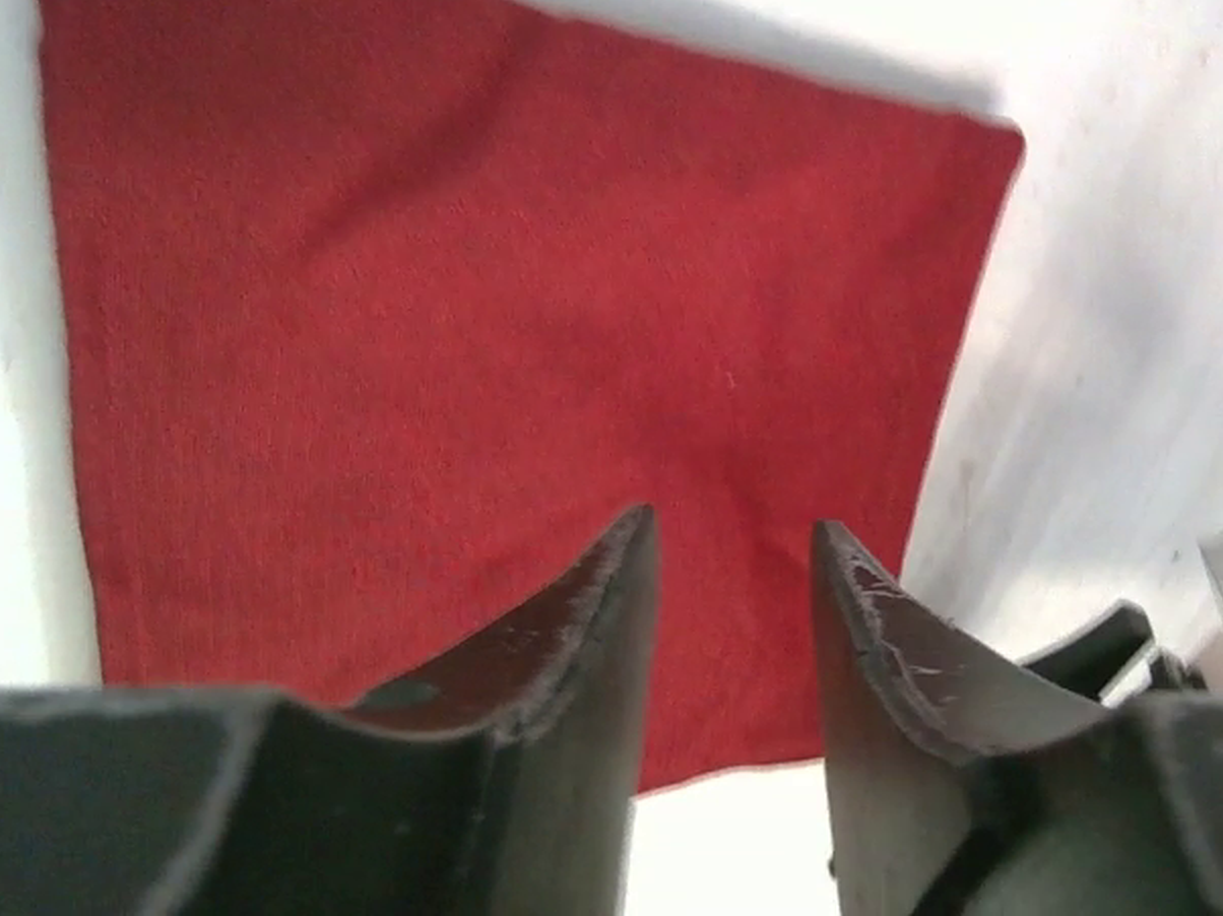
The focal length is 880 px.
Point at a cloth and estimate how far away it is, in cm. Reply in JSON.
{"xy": [517, 271], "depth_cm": 20.7}
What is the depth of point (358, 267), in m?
0.19
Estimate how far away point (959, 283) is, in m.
0.29
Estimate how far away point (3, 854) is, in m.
0.03
